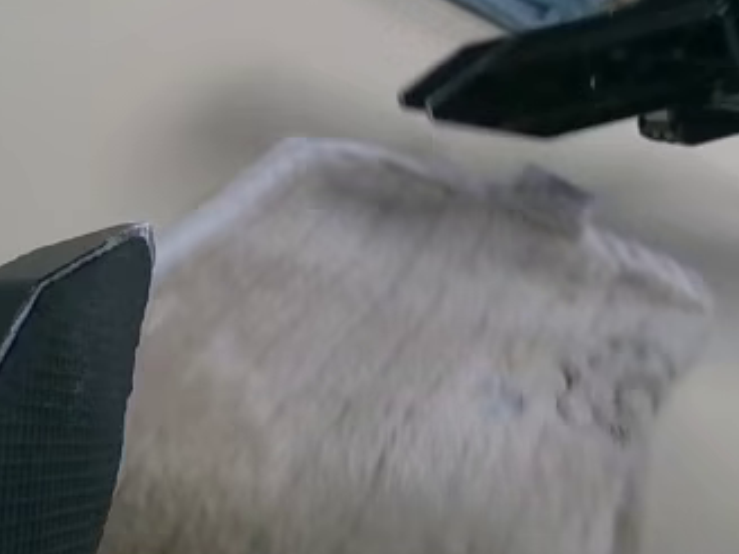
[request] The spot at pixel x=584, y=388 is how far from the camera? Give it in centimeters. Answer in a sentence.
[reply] From the lens, the spot at pixel x=584, y=388 is about 18.8 cm away.
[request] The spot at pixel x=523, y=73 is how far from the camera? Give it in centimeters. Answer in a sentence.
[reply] From the lens, the spot at pixel x=523, y=73 is about 23.5 cm away.
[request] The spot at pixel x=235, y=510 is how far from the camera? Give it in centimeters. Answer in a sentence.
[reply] From the lens, the spot at pixel x=235, y=510 is about 14.5 cm away.
